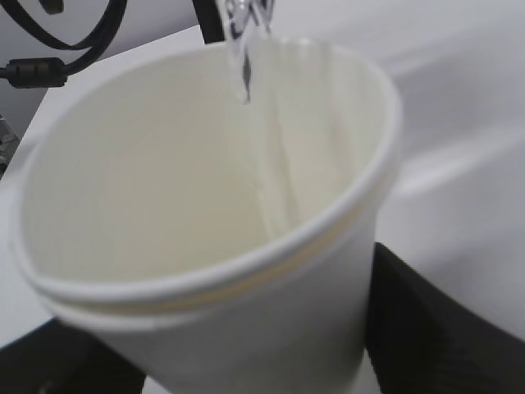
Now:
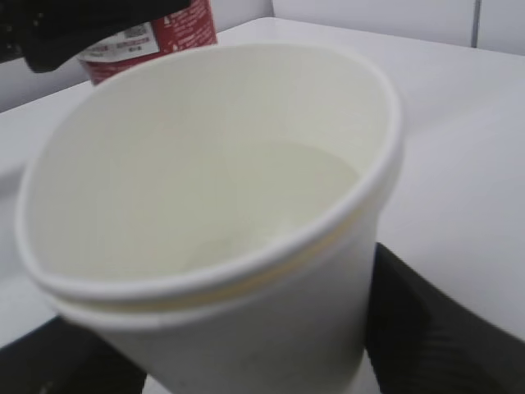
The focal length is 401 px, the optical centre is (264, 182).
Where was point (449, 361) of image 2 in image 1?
on the gripper
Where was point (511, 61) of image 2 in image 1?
out of view
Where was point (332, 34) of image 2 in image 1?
out of view
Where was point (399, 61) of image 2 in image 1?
out of view
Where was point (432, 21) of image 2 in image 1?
out of view
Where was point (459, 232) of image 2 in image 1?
out of view
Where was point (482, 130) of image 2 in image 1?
out of view
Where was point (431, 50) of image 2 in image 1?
out of view
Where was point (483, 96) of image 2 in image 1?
out of view
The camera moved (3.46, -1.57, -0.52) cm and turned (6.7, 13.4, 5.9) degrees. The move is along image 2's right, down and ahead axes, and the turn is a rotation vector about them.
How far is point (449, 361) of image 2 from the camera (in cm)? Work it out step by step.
In image 1: it moves with the camera, so can't triangulate
Estimated depth ≈ 7.2 cm
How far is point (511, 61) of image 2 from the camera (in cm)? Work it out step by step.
In image 1: out of view, so can't triangulate
Estimated depth ≈ 37.9 cm
